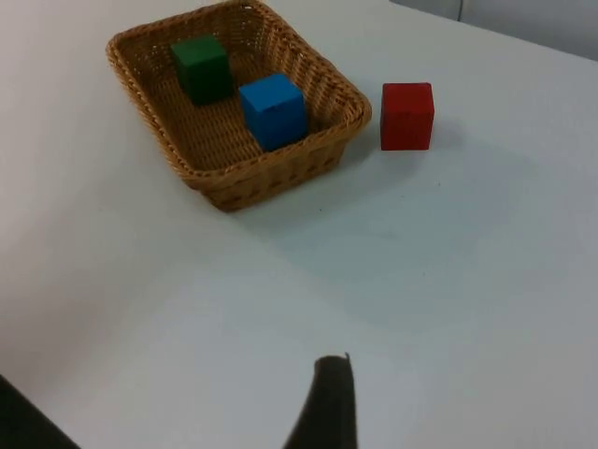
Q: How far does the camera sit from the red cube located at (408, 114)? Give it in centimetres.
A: 55.6 cm
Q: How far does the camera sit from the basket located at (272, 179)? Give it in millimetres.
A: 527 mm
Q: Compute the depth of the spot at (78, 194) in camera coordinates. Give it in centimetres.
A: 57.3 cm
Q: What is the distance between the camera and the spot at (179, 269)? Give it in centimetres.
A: 50.2 cm
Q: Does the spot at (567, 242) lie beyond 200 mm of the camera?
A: yes
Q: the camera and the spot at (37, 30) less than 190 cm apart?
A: yes
